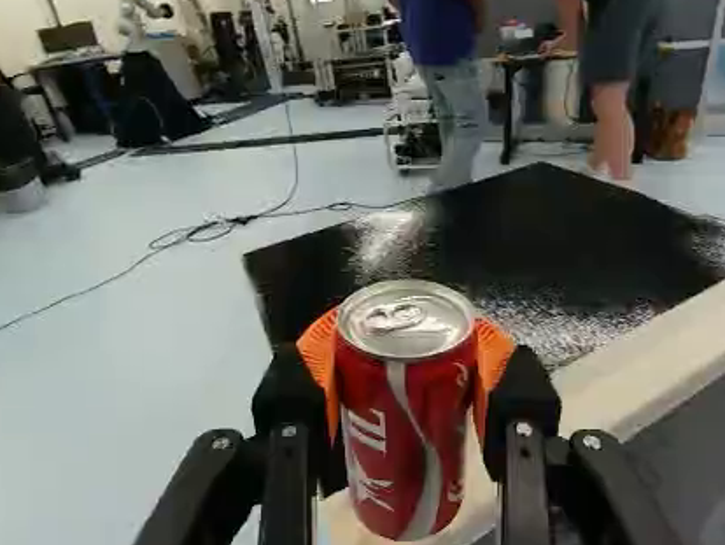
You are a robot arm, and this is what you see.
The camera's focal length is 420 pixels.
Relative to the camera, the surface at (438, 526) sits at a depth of 19.2 centimetres.
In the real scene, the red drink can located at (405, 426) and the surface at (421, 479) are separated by 3.1 centimetres, point to point.
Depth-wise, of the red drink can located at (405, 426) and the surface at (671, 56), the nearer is the red drink can located at (405, 426).
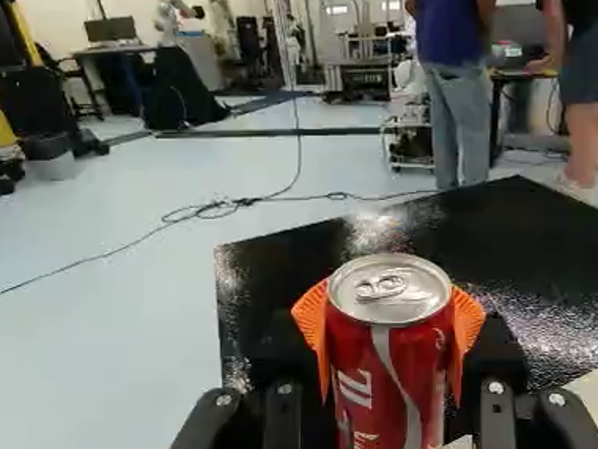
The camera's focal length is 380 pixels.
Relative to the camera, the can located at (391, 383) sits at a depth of 15.3 centimetres.
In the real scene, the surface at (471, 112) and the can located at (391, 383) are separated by 204.7 centimetres, point to point.
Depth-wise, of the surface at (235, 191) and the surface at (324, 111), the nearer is the surface at (235, 191).
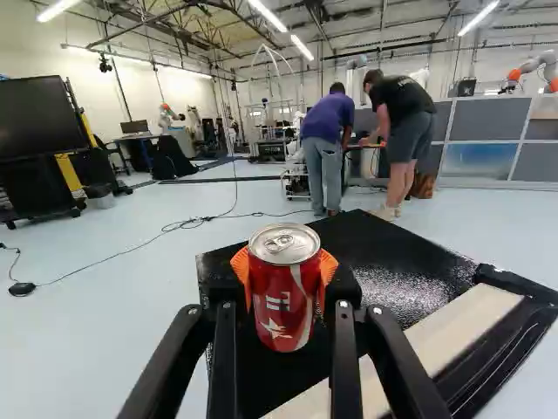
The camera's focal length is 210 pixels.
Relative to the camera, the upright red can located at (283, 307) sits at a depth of 16.7 centimetres.
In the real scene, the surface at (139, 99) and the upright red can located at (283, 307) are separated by 819.9 centimetres, point to point.
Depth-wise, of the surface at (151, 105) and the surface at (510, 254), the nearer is the surface at (510, 254).
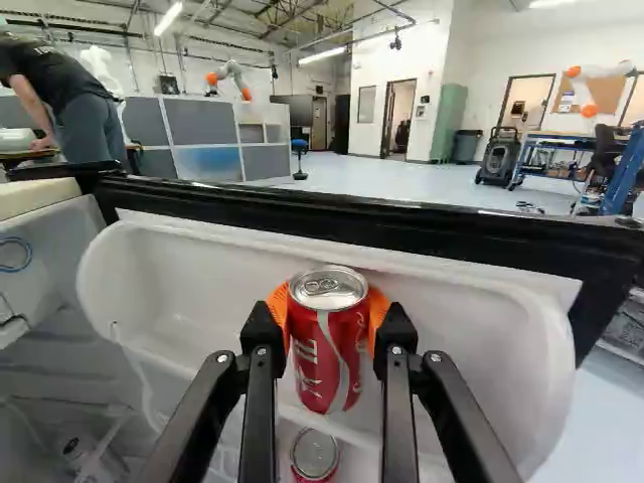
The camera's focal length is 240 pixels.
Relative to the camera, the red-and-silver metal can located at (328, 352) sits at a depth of 15.7 centimetres.
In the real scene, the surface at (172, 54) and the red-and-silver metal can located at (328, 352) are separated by 929.5 centimetres, point to point.
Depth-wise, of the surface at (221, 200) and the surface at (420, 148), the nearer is the surface at (221, 200).
